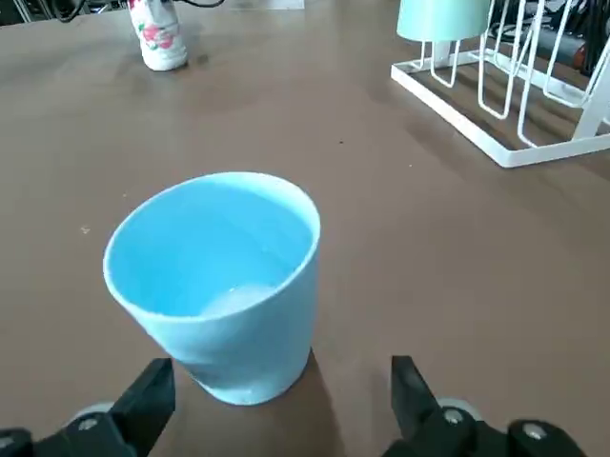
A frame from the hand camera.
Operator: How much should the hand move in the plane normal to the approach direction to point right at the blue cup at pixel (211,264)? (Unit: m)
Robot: 0.037 m left, 0.036 m up
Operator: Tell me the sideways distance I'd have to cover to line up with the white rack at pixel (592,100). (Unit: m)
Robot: 0.218 m right
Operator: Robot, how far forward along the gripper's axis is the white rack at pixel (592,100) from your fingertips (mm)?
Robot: 131 mm
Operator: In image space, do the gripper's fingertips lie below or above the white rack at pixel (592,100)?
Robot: below
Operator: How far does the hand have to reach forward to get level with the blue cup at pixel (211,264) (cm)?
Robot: 2.5 cm
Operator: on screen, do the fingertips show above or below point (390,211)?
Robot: below
